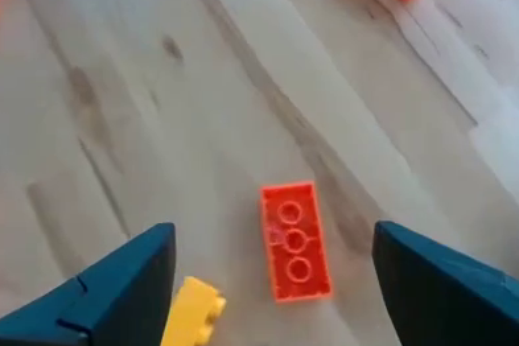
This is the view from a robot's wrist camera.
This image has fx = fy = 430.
Is the list [the orange brick at column 296, row 241, the yellow brick at column 184, row 340] already sorted by image x from smallest to largest, with x growing rightward?
no

If I drag the yellow brick at column 184, row 340 straight toward the orange brick at column 296, row 241, which way does it move in the image, left or right?
right

